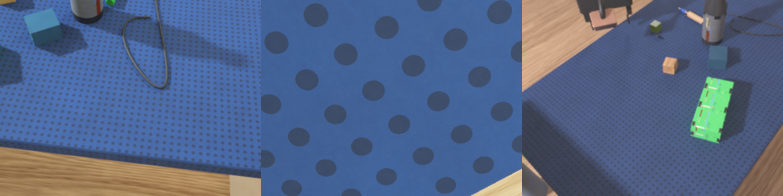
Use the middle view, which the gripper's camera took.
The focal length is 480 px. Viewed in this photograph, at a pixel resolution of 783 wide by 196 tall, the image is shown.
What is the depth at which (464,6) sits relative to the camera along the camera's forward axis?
3.86 inches

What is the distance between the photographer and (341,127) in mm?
109

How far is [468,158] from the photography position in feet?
0.376

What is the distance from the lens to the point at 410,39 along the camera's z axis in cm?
10.1
